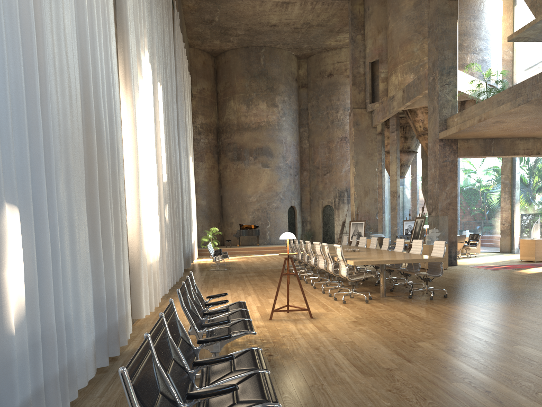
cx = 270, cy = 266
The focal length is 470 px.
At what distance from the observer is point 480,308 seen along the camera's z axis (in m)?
7.25

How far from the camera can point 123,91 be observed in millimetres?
6613

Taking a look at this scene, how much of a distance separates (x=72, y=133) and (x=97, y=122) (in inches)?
33.3

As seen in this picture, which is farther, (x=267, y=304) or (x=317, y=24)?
(x=317, y=24)

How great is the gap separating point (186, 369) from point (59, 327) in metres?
1.01

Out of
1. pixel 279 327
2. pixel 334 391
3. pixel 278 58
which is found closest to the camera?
pixel 334 391

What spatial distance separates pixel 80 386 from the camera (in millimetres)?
3807

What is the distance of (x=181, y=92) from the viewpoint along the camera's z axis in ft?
51.5

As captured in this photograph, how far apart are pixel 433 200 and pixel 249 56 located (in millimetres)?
16585

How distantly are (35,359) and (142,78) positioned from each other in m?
5.60

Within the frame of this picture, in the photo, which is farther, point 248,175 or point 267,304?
point 248,175

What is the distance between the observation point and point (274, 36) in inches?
982

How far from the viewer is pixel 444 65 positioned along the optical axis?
13.9 m

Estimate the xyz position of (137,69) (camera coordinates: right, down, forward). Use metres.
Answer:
(-2.06, -3.05, 7.19)

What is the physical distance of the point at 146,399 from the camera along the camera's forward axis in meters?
2.00

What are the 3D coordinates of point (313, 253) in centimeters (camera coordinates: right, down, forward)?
(101, -30, 1098)

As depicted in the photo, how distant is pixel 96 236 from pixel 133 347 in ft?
5.53

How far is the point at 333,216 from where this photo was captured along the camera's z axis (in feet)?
92.3

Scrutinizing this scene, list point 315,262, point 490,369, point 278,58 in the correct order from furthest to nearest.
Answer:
1. point 278,58
2. point 315,262
3. point 490,369

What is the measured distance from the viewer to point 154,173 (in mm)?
8645

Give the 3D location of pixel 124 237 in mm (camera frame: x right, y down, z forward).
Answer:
(-1740, -347, 5510)

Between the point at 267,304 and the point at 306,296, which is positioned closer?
the point at 267,304

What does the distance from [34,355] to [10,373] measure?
424mm
